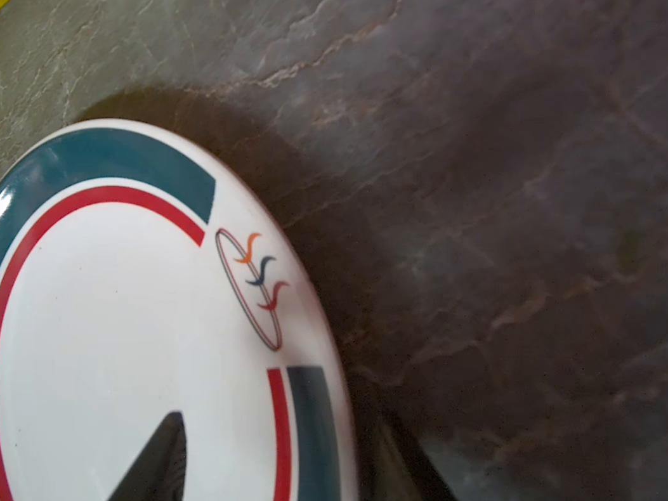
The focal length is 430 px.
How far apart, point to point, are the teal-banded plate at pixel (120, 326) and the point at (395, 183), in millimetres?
Roughly 102 millimetres in a straight line.
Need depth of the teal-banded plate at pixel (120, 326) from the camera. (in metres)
Close to 0.141 metres.
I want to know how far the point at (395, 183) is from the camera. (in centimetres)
The depth is 11.2 centimetres.
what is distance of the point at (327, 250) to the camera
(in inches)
It's 4.7 inches away.
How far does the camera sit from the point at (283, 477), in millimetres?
Maybe 118 millimetres.
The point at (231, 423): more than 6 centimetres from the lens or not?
Yes
